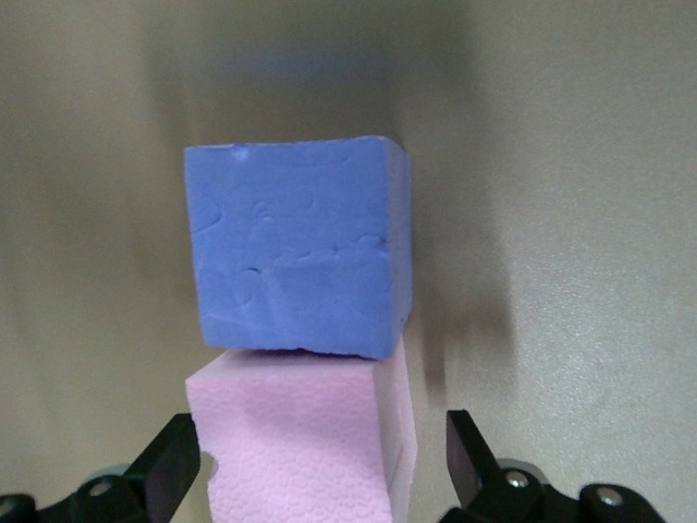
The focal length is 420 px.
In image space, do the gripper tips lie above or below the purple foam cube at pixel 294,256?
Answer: below
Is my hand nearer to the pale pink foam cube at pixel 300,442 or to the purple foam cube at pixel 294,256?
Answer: pale pink foam cube
